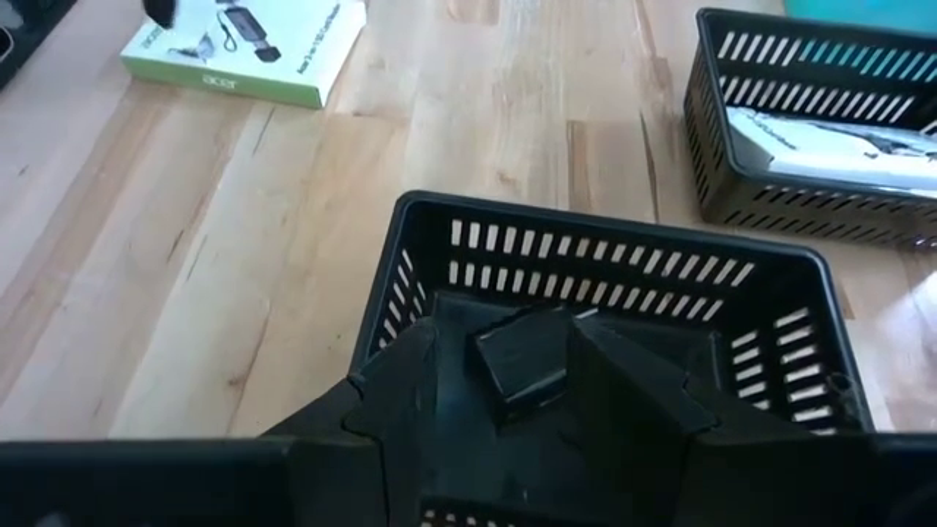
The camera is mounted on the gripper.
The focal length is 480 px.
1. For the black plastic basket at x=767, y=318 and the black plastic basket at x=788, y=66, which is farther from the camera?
The black plastic basket at x=788, y=66.
